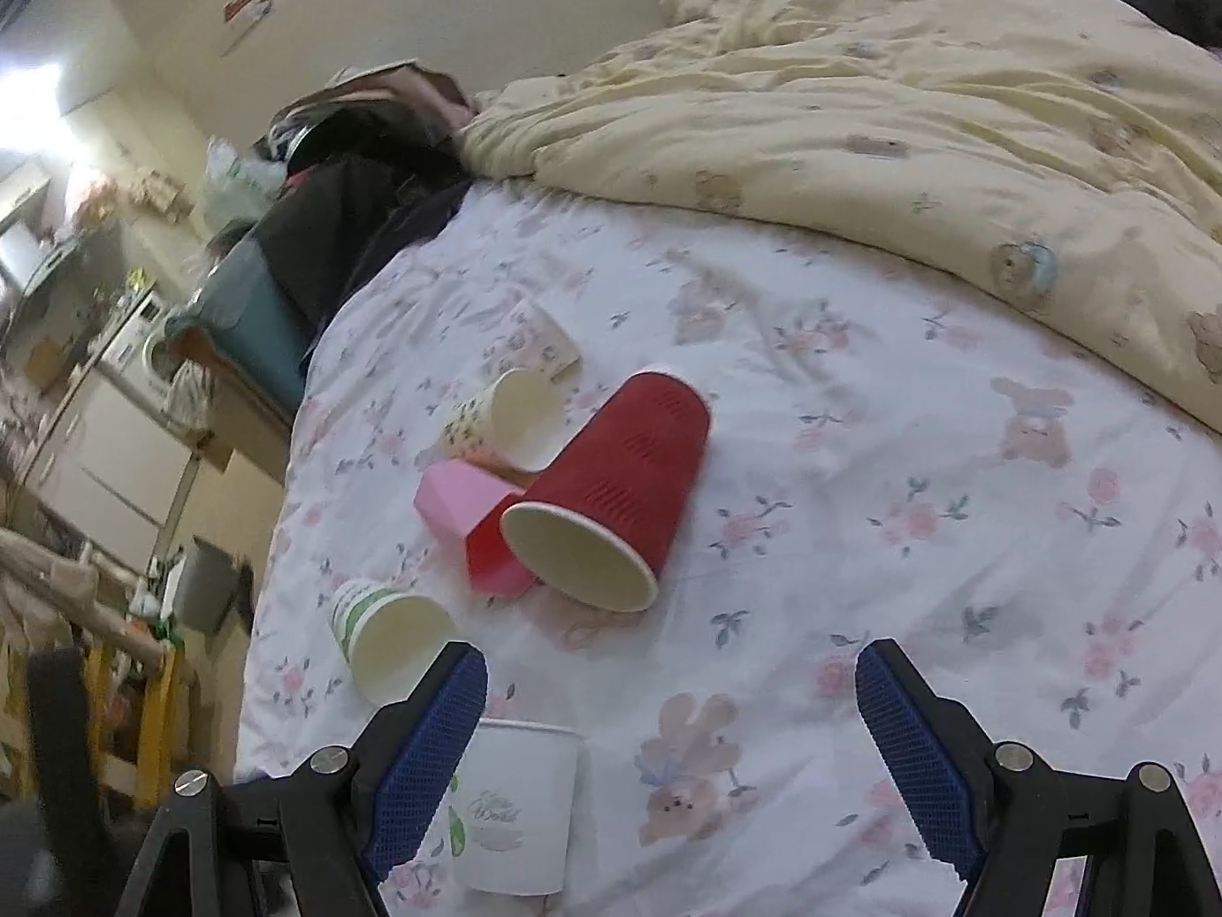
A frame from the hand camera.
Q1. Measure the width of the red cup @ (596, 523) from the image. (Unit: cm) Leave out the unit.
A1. 7.2

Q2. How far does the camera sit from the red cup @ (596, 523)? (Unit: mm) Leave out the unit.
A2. 239

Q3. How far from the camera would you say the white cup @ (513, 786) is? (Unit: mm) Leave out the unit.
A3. 210

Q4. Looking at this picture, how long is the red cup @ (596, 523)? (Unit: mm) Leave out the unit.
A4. 132

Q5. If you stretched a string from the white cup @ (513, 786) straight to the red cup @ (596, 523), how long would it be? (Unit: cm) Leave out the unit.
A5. 12.5

